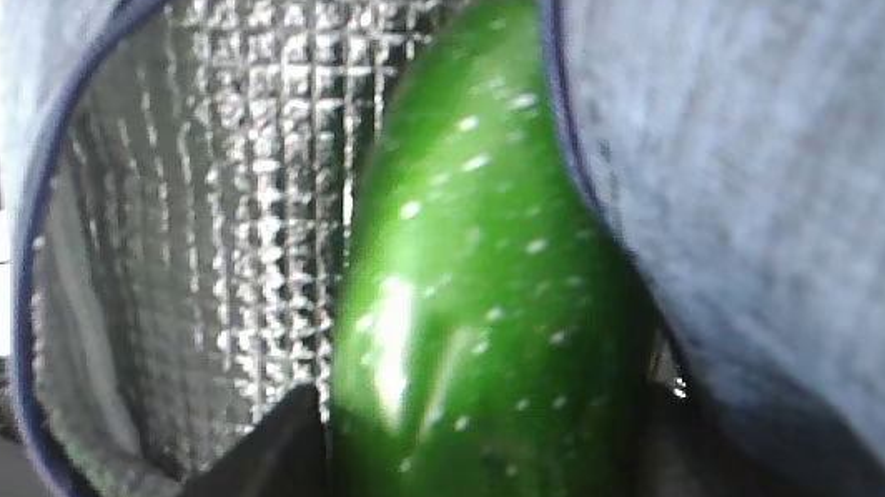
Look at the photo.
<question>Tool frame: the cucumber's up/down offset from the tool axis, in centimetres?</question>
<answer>Up by 2.3 cm</answer>
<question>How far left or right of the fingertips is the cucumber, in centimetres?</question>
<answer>Right by 0.1 cm</answer>
